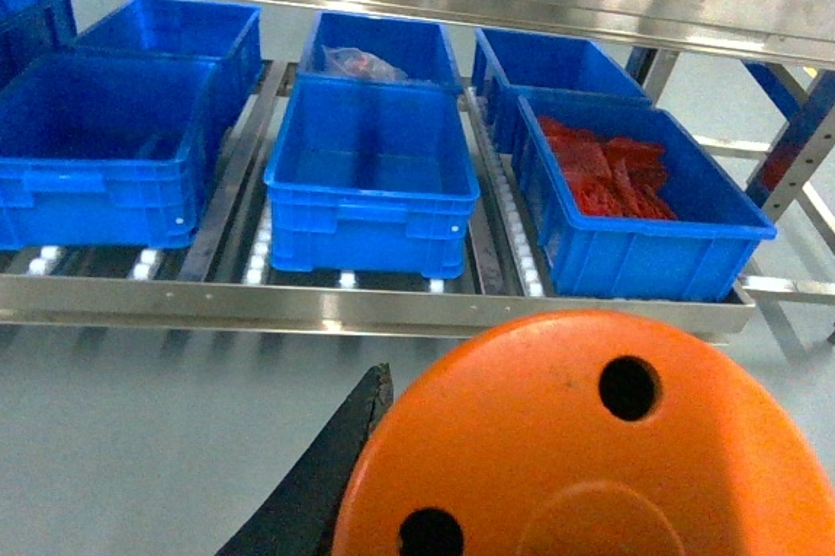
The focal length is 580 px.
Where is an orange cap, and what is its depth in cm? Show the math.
Location: (591, 455)
Opposite edges: (369, 440), (806, 440)
Size in pixels = 806 - 369 = 437 px
True size ≈ 5.5 cm
Distance from the camera = focal length · true size / size in pixels = 580 · 5.5 / 437 = 7.3 cm
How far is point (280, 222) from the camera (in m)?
0.88
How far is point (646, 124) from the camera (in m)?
1.25
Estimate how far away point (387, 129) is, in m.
1.24
